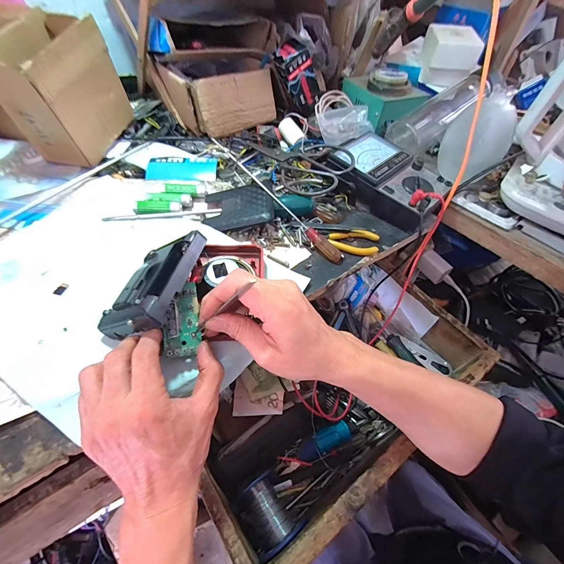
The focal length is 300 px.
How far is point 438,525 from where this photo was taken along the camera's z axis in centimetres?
46.2

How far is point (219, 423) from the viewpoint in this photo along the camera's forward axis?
1.279 ft

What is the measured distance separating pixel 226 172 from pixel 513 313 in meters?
0.69

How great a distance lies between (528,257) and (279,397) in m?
0.39

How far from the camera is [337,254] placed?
37.4 centimetres

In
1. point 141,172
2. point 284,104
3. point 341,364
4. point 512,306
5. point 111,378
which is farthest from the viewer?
point 512,306

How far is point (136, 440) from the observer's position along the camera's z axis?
0.22 meters

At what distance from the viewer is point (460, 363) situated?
447 millimetres

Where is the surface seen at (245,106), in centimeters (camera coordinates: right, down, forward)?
(-6.3, -30.4, 51.3)

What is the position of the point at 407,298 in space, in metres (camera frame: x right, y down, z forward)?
(0.200, 0.027, 0.472)

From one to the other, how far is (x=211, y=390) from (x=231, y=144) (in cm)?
41.4

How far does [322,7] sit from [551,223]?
1.858 feet

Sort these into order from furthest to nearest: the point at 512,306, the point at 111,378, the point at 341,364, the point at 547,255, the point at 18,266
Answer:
1. the point at 512,306
2. the point at 547,255
3. the point at 18,266
4. the point at 341,364
5. the point at 111,378

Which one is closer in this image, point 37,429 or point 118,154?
point 37,429

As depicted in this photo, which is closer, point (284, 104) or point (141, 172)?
point (141, 172)

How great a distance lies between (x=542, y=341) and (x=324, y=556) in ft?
1.99

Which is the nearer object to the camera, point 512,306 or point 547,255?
point 547,255

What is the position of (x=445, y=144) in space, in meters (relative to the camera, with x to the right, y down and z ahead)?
(0.267, -0.225, 0.485)

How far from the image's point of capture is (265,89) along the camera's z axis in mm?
515

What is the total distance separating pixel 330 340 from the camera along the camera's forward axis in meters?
0.27

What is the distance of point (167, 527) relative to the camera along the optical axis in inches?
8.79

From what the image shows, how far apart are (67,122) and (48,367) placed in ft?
1.10

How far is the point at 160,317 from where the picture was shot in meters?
0.26
